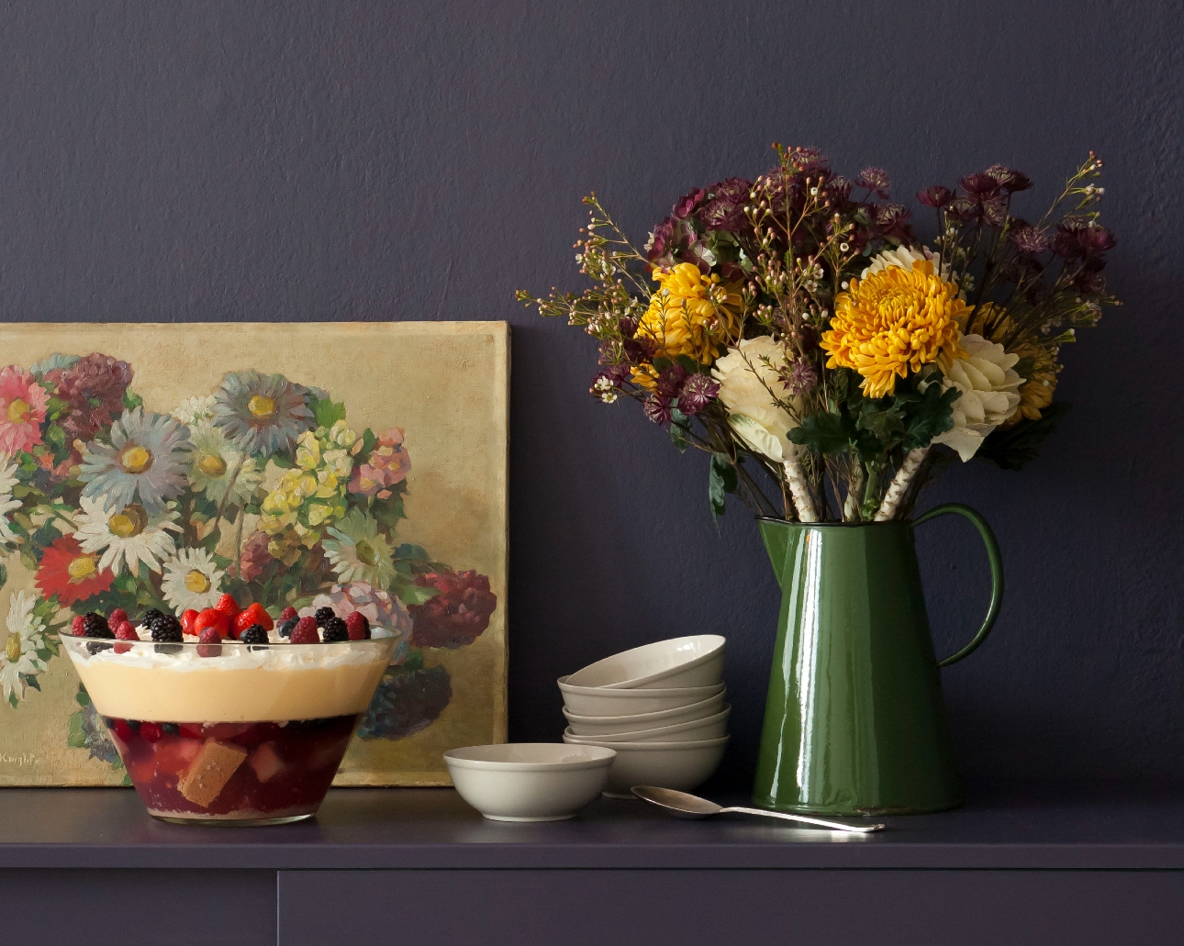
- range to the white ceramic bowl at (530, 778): 1190 mm
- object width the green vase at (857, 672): 150 mm
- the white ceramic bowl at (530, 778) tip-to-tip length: 129 mm
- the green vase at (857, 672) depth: 1220 mm
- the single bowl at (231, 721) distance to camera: 1175 mm
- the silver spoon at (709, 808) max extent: 177 mm
